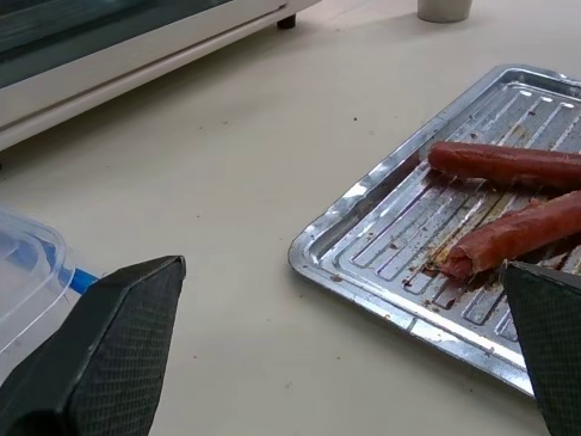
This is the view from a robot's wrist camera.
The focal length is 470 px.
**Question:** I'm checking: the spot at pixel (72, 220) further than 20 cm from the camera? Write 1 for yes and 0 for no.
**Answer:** 1

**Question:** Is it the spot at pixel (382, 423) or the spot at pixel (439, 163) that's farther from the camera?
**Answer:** The spot at pixel (439, 163)

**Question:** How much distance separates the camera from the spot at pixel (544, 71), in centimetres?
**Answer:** 30.7 cm

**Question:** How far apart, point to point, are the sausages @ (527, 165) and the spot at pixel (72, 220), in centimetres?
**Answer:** 22.5 cm

